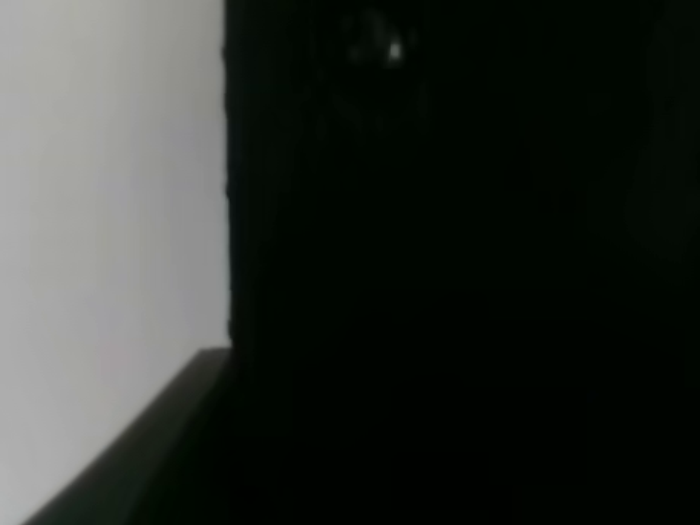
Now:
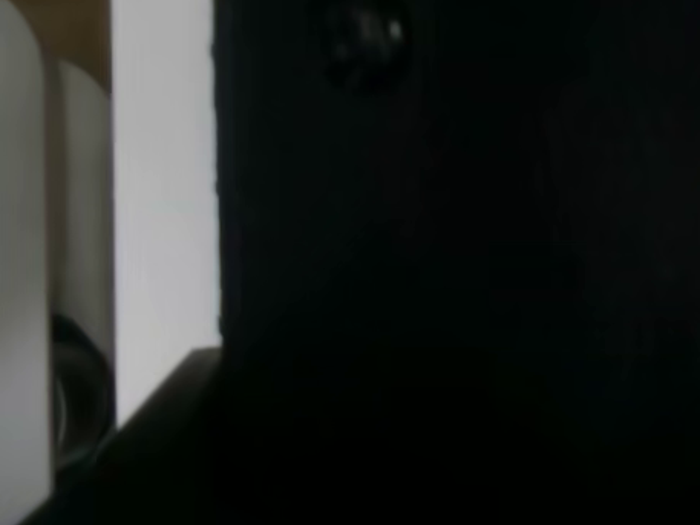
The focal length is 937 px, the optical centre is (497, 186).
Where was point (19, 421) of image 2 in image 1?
out of view
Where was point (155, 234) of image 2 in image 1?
out of view
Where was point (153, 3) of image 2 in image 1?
out of view
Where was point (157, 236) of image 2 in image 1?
out of view
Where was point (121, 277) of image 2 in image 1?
out of view
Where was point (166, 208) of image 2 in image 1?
out of view
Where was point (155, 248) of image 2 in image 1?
out of view
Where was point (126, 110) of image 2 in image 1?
out of view
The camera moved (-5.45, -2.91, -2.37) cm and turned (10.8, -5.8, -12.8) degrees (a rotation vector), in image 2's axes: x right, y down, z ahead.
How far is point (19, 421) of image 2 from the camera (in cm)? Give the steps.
Match in image 1: out of view, so can't triangulate
Estimated depth ≈ 44.7 cm
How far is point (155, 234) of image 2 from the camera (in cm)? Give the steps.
Match in image 1: out of view, so can't triangulate
Estimated depth ≈ 31.9 cm
